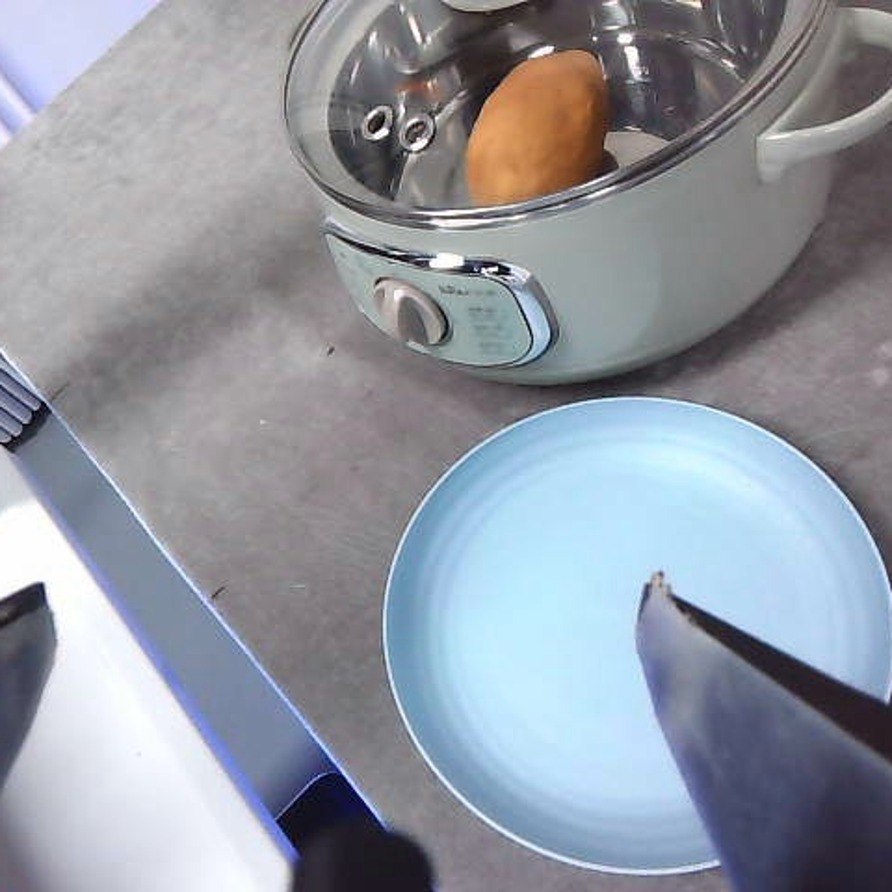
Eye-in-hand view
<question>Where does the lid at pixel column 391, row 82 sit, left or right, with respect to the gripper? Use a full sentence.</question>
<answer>To bring the tool in line with the lid at pixel column 391, row 82, nudge it right.</answer>
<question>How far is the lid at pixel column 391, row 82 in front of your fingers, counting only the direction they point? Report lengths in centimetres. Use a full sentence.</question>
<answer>The lid at pixel column 391, row 82 lies ahead of the gripper tips, along the gripper axis, by 37 cm.</answer>
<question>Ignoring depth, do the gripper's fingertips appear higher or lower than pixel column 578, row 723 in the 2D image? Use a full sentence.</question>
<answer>In the 2D image, the gripper's fingertips appear higher than pixel column 578, row 723.</answer>
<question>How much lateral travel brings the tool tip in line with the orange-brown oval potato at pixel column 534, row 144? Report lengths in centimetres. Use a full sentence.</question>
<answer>The lateral shift required before the jaws line up with the orange-brown oval potato at pixel column 534, row 144 is 8 cm right.</answer>
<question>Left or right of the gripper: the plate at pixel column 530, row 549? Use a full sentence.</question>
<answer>For alignment with the plate at pixel column 530, row 549, the direction of travel is right.</answer>
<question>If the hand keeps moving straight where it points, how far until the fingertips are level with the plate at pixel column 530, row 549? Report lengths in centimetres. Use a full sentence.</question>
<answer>Measured along the approach axis, the fingertips are short of the plate at pixel column 530, row 549 by 23 cm.</answer>
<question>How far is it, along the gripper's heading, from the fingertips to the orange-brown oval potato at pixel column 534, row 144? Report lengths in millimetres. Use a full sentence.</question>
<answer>Ignoring sideways offset, the orange-brown oval potato at pixel column 534, row 144 is ahead of the fingertips along the tool axis by 290 mm.</answer>
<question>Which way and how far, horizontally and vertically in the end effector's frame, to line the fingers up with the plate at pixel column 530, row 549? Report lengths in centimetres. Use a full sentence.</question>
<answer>The sideways and vertical offset from the gripper's axis to the plate at pixel column 530, row 549 is 9 cm right and 12 cm down.</answer>
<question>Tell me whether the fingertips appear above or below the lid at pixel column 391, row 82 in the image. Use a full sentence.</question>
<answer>The fingertips appear below the lid at pixel column 391, row 82 in the image.</answer>
